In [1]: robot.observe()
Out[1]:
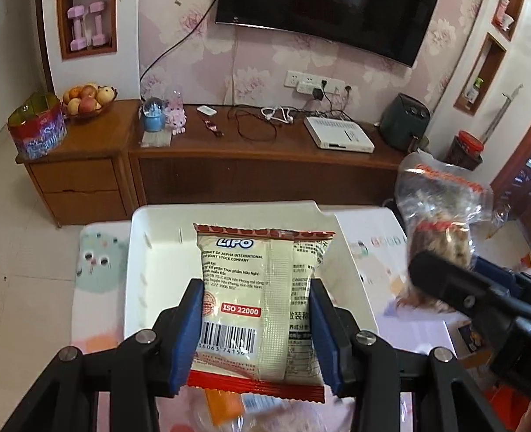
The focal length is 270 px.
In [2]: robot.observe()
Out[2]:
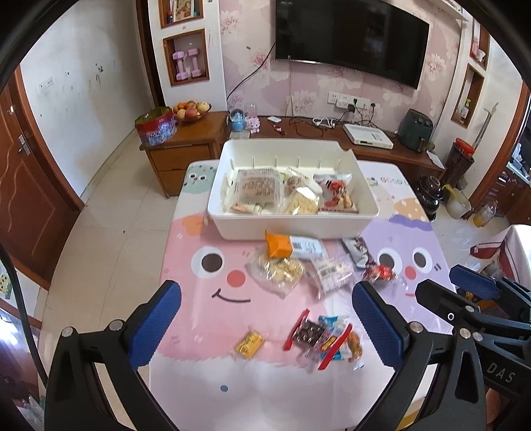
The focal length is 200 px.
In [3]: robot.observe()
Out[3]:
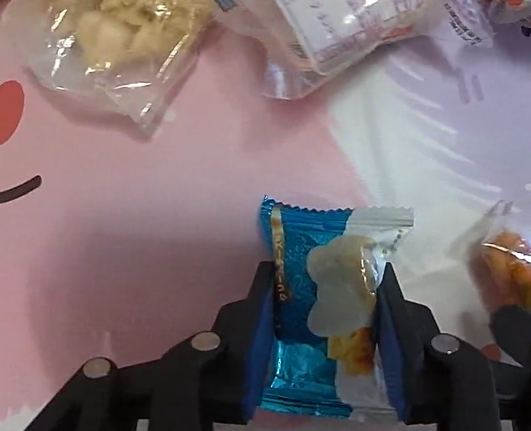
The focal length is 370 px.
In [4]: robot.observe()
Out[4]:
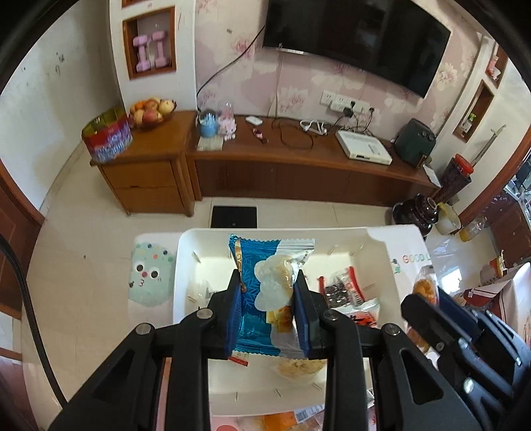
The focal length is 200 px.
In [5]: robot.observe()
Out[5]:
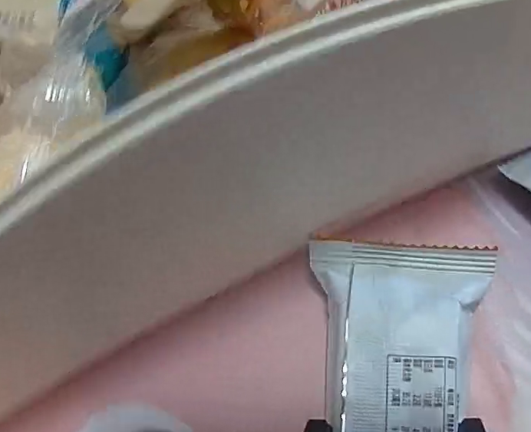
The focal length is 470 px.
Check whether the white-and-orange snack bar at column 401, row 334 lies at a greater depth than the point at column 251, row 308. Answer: No.
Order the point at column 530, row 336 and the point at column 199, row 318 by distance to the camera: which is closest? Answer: The point at column 530, row 336.
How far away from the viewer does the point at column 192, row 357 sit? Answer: 13.6 cm.
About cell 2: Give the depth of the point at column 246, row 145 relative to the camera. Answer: 48.2 cm.
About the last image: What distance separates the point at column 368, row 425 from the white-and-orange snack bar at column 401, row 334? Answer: 2.5 cm.
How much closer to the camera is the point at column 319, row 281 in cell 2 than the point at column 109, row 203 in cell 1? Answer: 70.7 cm.
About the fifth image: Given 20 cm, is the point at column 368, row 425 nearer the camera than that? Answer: Yes.
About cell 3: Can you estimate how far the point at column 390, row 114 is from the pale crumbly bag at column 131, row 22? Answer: 11.2 cm.
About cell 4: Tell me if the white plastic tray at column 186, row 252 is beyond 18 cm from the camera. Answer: Yes.
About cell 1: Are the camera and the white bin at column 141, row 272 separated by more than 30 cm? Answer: Yes.
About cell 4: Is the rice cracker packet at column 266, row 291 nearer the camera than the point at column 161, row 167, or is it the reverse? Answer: The rice cracker packet at column 266, row 291.
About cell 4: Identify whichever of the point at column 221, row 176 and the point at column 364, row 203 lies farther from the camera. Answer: The point at column 364, row 203.
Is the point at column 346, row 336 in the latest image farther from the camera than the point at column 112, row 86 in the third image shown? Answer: No.
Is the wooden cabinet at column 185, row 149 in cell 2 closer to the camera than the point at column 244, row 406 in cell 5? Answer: No.
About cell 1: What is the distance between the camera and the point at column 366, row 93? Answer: 137.9 cm.
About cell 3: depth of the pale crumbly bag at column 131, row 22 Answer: 12.6 cm.
